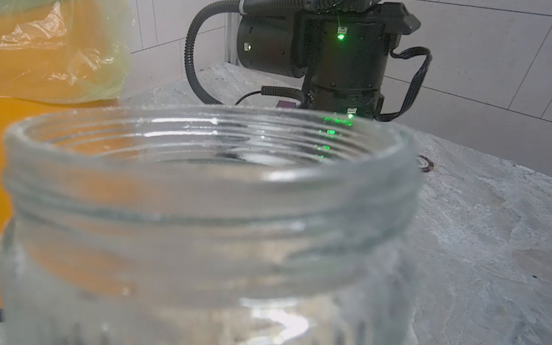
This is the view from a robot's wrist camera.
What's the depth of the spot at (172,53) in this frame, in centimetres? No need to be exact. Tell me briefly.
The z-distance from the camera to the spot at (172,53) is 69 centimetres.
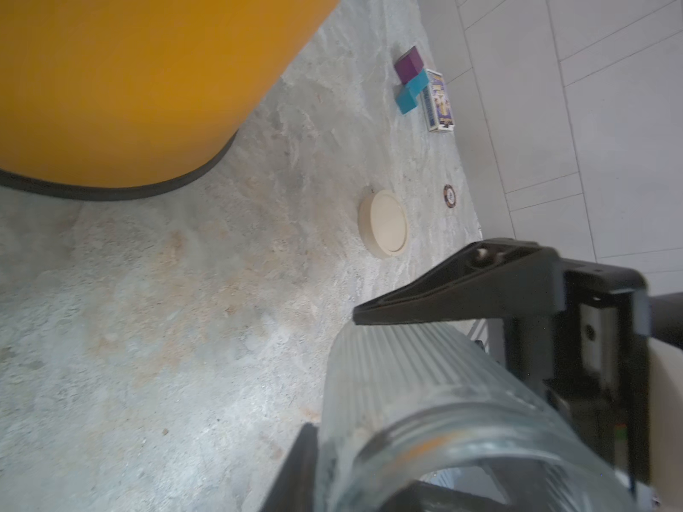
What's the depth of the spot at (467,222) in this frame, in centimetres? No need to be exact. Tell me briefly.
The z-distance from the camera to the spot at (467,222) is 56 centimetres.
